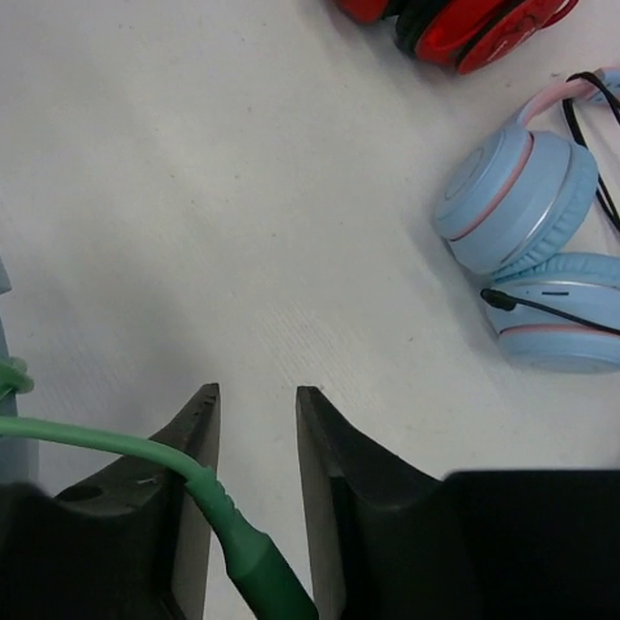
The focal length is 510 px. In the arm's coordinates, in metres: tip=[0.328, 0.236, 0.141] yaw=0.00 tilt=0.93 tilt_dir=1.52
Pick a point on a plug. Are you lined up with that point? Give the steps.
Plug: at (258, 568)
Going straight down, the gripper lands at: (240, 374)
Error right in the image: about -0.003 m
Error up in the image: about -0.029 m
Image right, in the arm's axes = (cos(yaw), sin(yaw)) = (cos(0.00), sin(0.00)) = (1.000, 0.000)
Image up, in the arm's axes = (-sin(yaw), cos(yaw)) = (0.000, 1.000)
Move = error right * image right + error up * image up = -0.003 * (1.000, 0.000) + (-0.029) * (0.000, 1.000) = (-0.003, -0.029) m
Target = tip + move = (0.328, 0.236) + (-0.003, -0.029) = (0.325, 0.207) m
Distance to move = sqrt((-0.003)^2 + (-0.029)^2) = 0.029 m
Lined up (within 0.02 m)? 0.029 >= 0.02, so no
